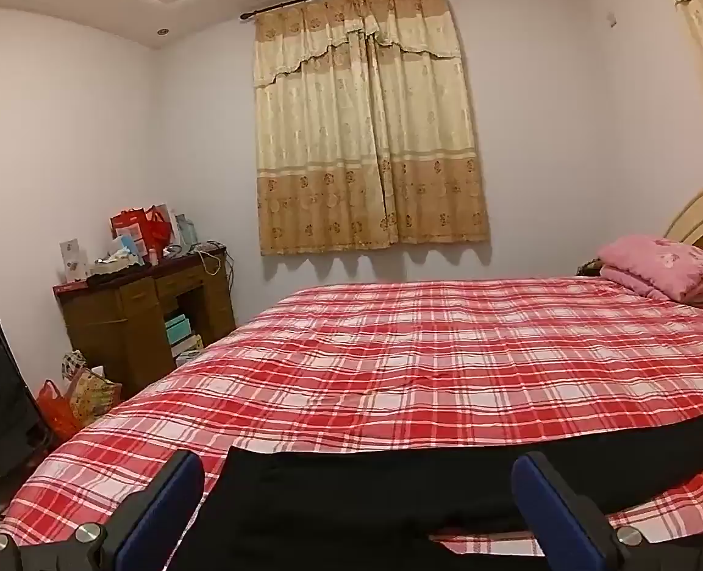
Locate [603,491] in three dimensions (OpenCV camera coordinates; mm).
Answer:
(296, 226, 314)

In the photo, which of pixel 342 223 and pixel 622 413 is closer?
pixel 622 413

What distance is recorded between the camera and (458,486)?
372mm

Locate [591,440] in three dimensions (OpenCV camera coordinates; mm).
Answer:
(342, 205, 417)

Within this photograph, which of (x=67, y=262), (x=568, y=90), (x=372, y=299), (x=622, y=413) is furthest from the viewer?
(x=568, y=90)

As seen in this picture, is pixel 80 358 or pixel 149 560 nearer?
pixel 149 560

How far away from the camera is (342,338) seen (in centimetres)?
97.1

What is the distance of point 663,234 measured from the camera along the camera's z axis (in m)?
1.539

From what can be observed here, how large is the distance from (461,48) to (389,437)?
258.3 centimetres

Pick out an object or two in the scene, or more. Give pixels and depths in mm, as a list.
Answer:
- red plaid cover (444, 351): 821 mm
- wooden desk (145, 320): 1839 mm

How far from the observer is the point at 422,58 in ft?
7.099

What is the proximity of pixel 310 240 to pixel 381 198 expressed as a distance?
1.849 ft

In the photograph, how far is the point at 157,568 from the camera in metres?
0.066

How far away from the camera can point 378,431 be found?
0.524 meters

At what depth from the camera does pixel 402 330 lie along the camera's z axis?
0.994 m

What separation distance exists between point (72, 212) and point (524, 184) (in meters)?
2.913

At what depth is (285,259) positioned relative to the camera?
2690mm

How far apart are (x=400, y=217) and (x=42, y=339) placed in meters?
2.333
